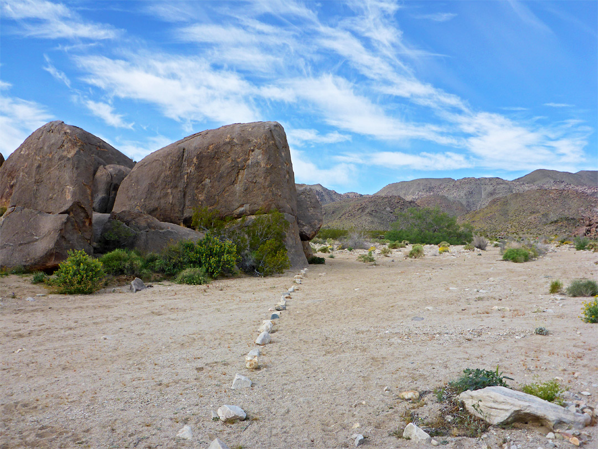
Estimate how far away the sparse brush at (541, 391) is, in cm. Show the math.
Opposite edges: (522, 388), (562, 399)
True size parallel to the image plane ≈ 36.3 cm
Size in pixels = √((562 − 522)² + (399 − 388)²) = 41 px
Focal length ≈ 390 px
Distance = focal length × true size / size in pixels = 390 × 36.3 / 41 = 345.3 cm
